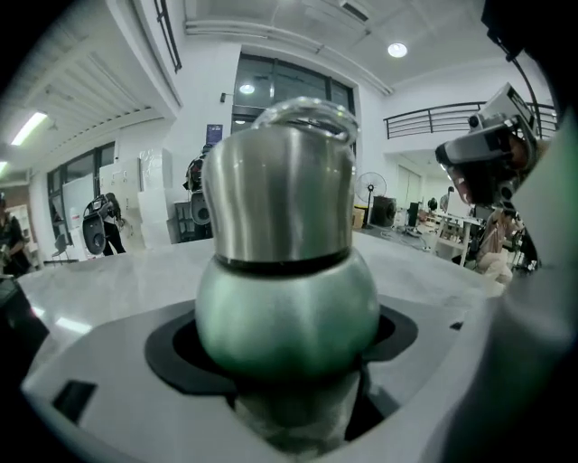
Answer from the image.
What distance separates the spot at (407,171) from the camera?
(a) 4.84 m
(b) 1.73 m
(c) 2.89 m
(a) 4.84 m
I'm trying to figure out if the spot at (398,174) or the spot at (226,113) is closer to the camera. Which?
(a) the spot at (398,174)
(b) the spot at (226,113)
(b) the spot at (226,113)
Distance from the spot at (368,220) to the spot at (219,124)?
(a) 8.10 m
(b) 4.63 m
(b) 4.63 m
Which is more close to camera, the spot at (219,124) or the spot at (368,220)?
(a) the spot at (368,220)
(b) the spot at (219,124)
(b) the spot at (219,124)
